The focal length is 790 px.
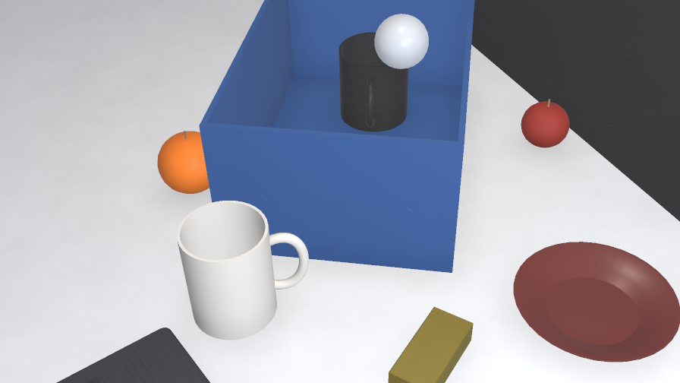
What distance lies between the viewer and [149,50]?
48.99 inches

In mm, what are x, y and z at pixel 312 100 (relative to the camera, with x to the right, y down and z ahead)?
(-39, -128, 1117)

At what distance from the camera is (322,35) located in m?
1.121

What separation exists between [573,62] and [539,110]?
0.457 m

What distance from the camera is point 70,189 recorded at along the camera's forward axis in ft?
3.219

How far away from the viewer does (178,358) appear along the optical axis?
759 millimetres

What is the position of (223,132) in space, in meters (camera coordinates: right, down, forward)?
(-0.115, -0.058, 0.783)

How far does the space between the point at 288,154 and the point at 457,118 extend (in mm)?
360

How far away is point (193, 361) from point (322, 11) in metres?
0.547

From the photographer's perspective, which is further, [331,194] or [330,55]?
[330,55]

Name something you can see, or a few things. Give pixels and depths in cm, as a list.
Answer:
- plate [596,302]: 81.2 cm
- mug [235,282]: 74.1 cm
- ball [401,41]: 94.2 cm

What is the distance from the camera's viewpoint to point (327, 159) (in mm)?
783

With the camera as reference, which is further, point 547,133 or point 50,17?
point 50,17

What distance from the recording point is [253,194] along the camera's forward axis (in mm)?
829

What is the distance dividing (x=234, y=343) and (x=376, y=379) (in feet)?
0.483

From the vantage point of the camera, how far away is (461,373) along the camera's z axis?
2.467 ft

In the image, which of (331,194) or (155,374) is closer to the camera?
(155,374)

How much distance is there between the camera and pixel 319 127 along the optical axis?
1.066 meters
